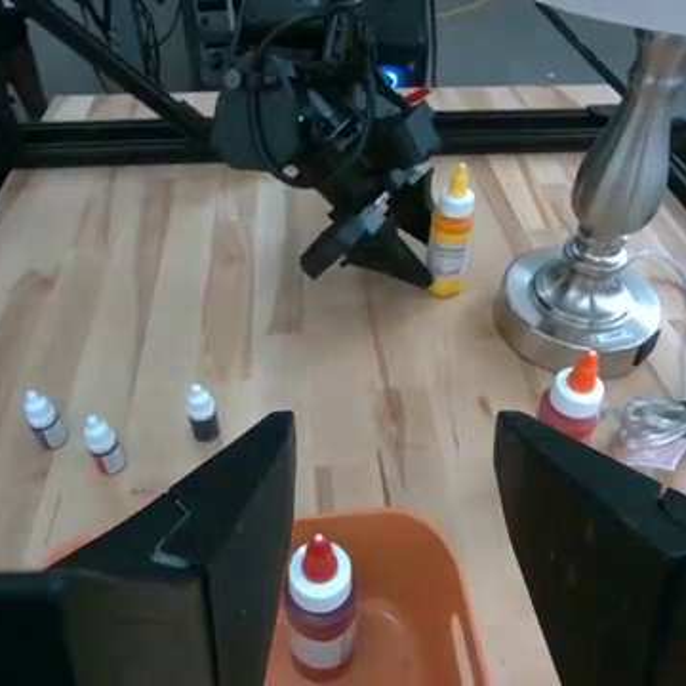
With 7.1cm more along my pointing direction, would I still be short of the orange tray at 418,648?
yes
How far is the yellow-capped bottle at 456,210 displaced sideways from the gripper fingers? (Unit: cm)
7.2cm to the right
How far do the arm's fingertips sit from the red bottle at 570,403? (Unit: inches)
about 10.3in
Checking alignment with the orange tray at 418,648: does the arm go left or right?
right
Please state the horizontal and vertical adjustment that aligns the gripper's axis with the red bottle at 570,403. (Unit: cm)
11.2cm to the right, 9.8cm down
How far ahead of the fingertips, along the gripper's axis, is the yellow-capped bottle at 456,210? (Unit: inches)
about 15.4in
